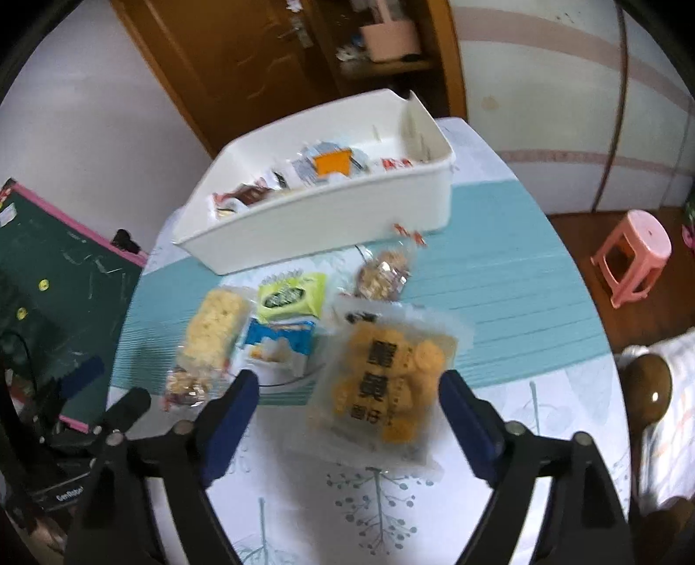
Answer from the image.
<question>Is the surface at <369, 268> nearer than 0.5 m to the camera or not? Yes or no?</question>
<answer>Yes.</answer>
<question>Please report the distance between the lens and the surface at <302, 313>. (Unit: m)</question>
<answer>Around 0.232 m.</answer>
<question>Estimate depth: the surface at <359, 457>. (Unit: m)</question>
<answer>Around 0.137 m.</answer>
